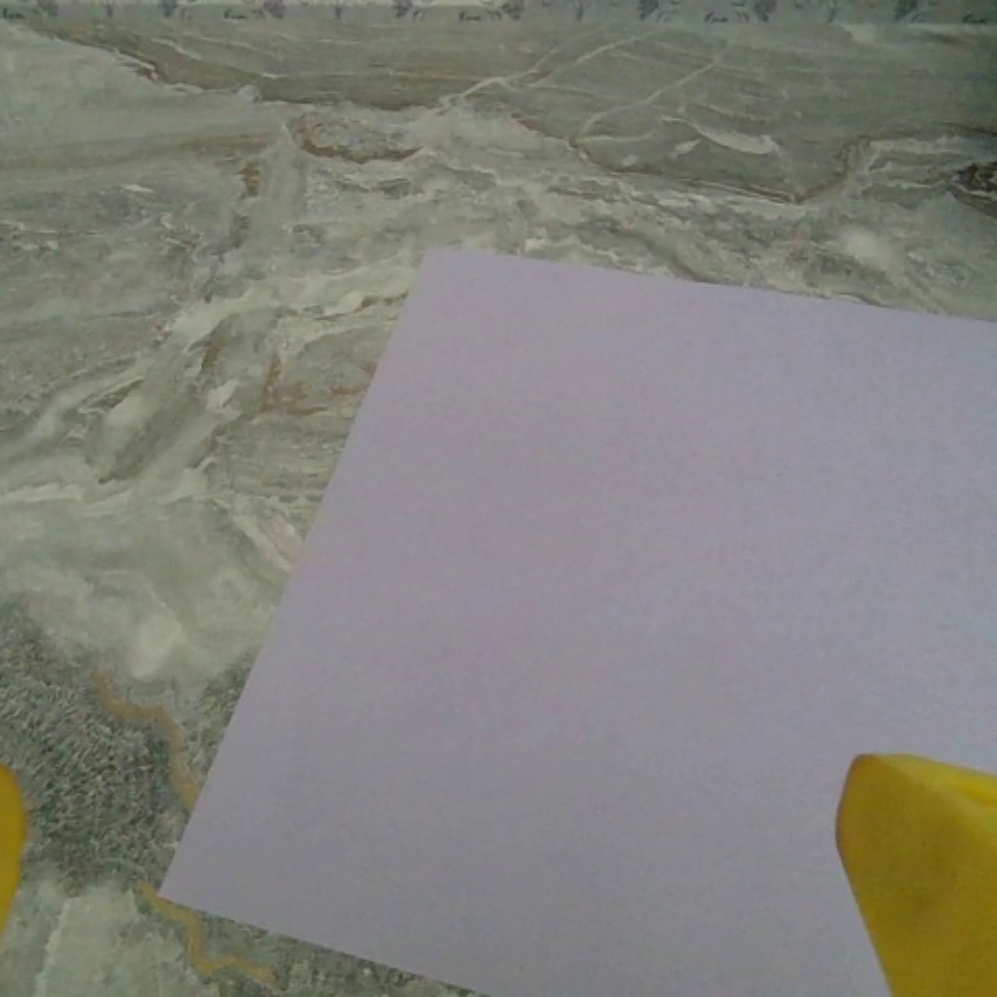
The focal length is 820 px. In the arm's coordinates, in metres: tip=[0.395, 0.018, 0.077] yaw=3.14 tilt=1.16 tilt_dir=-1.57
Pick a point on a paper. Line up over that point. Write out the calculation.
Paper: pixel (663, 549)
Spot straight below the gripper: (430, 935)
Offset right in the picture ≈ 0.054 m
Offset up in the picture ≈ 0.079 m
Picture right, in the arm's axes = (cos(yaw), sin(yaw)) = (cos(3.14), sin(3.14)) = (-1.000, 0.002)
Picture up, in the arm's axes = (-sin(yaw), cos(yaw)) = (-0.002, -1.000)
Move = offset right × picture right + offset up × picture up = 0.054 × (-1.000, 0.002) + 0.079 × (-0.002, -1.000) = (-0.054, -0.079) m
Target = tip + move = (0.395, 0.018) + (-0.054, -0.079) = (0.341, -0.061) m
Length of the move = √((-0.054)² + (-0.079)²) = 0.096 m
Already lined up (within 0.02 m)? 0.096 ≥ 0.02, so no
